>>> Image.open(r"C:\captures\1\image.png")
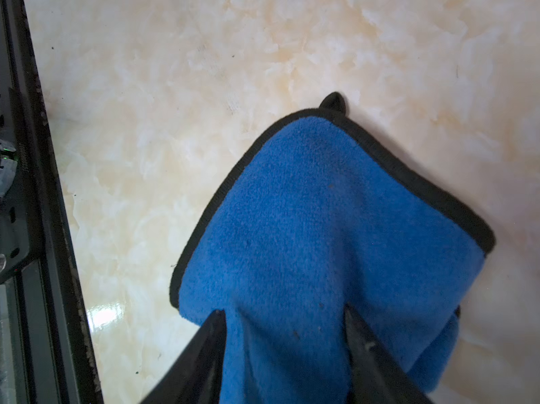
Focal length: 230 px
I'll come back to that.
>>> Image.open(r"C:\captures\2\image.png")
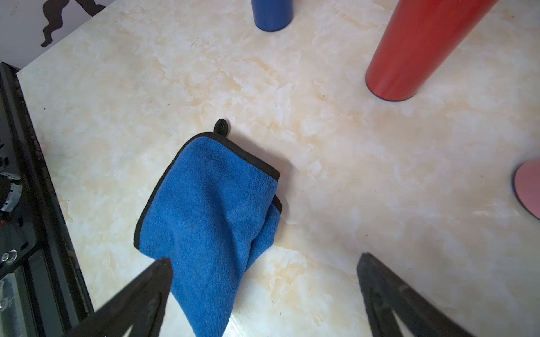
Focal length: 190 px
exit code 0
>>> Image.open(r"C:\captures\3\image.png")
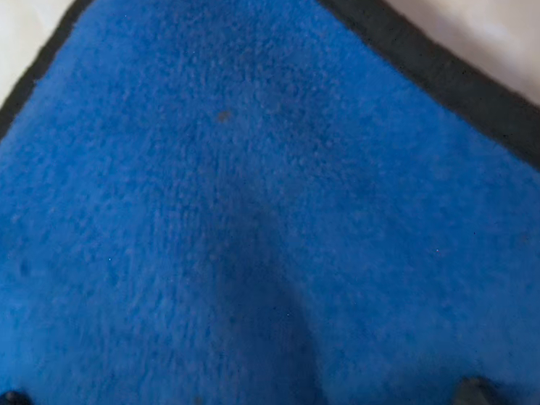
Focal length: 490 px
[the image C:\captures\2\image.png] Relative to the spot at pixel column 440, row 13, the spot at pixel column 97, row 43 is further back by 252 mm.
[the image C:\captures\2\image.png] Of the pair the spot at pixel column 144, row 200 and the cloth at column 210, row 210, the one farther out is the spot at pixel column 144, row 200.
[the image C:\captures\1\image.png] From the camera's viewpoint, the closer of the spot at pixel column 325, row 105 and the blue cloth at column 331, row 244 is the blue cloth at column 331, row 244.
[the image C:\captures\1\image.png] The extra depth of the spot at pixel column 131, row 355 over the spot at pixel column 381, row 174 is 56 mm.
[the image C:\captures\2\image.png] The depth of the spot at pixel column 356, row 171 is 243 mm.
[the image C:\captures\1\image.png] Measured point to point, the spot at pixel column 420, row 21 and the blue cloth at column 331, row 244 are 191 mm apart.
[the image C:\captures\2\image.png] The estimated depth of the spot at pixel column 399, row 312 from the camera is 65 mm.
